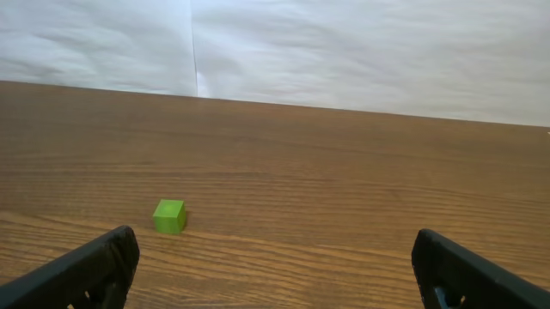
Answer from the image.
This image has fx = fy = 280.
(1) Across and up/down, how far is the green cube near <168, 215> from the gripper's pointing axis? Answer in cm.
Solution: 11.7cm left and 12.6cm down.
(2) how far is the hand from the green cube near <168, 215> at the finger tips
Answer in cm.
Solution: Approximately 23.7cm.
